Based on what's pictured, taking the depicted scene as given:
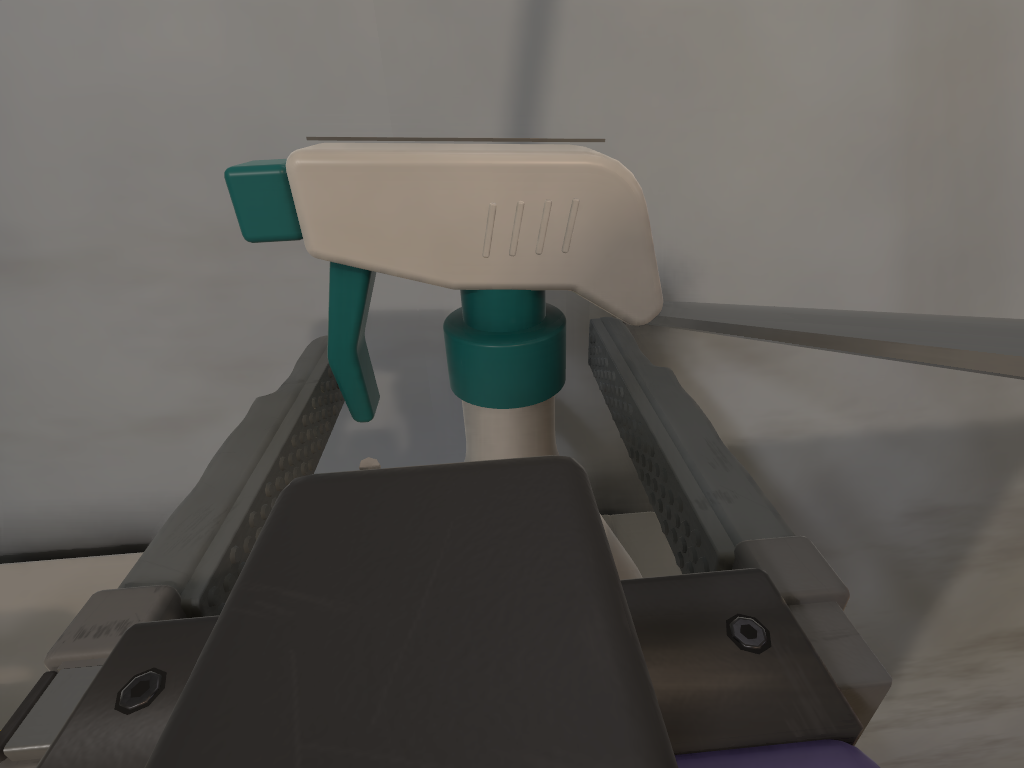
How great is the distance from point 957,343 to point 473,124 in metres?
0.241

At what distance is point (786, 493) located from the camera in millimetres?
423

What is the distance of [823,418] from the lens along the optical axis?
0.385 meters

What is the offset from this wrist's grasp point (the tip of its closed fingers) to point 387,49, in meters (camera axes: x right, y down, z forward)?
(-0.049, -0.157, 0.081)

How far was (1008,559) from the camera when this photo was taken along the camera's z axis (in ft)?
1.605

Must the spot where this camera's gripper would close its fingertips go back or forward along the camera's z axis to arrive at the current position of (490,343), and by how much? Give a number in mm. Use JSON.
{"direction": "back", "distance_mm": 49}

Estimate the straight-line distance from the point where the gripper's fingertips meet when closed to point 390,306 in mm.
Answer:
166

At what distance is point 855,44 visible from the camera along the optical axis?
10.30 inches

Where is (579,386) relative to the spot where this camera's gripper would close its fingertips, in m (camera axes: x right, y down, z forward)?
(0.063, 0.014, 0.188)

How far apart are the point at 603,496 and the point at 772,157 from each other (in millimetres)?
268

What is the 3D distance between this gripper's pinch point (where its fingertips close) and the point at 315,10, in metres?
0.201

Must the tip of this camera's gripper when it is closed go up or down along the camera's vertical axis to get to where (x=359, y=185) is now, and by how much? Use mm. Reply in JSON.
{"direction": "up", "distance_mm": 29}

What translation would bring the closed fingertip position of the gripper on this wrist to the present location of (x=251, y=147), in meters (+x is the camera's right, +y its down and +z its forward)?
(-0.127, -0.116, 0.099)

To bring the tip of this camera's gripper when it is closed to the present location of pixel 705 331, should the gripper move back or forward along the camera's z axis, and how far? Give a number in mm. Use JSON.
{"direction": "forward", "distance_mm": 65}

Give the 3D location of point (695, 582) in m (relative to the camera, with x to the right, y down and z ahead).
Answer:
(0.023, 0.025, 0.062)

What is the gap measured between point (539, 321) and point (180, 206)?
262 millimetres

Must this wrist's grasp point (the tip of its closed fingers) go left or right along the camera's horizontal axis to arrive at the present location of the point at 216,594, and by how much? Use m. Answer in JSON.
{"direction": "left", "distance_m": 0.033}

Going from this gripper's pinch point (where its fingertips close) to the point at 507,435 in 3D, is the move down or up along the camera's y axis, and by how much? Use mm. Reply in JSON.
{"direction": "down", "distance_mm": 26}

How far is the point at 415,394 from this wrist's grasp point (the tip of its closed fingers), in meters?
0.191

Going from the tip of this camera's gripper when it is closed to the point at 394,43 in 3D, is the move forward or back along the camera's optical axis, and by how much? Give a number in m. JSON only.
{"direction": "forward", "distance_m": 0.080}
